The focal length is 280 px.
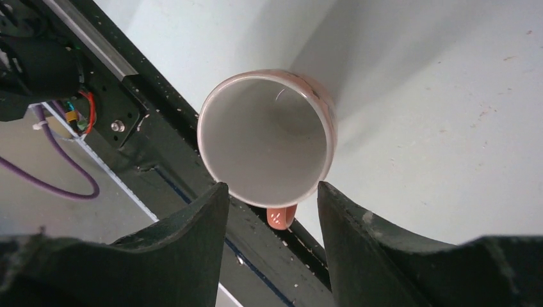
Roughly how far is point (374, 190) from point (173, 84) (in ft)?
0.735

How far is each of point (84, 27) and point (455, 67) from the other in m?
0.354

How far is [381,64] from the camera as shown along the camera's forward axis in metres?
0.215

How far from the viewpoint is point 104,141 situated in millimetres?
336

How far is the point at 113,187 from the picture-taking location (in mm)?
363

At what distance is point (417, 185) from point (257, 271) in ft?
0.678

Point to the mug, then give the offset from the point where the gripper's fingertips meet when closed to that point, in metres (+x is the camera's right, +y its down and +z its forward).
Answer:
[266, 137], offset (-0.006, -0.031, 0.080)

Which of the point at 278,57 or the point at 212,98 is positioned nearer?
the point at 212,98

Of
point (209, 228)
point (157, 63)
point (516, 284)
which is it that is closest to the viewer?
point (516, 284)

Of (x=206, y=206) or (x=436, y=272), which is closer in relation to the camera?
(x=436, y=272)

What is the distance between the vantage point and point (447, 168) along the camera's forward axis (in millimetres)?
226

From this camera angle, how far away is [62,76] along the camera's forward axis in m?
0.273

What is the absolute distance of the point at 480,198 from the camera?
22.6cm

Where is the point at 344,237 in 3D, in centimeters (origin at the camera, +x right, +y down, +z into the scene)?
(2.3, 2.8, 9.2)

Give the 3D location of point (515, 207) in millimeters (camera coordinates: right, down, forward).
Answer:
(195, 43, 220)

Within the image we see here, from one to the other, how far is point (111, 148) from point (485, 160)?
386 millimetres

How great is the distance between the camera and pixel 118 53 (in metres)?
0.296

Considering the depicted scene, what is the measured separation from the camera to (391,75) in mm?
216
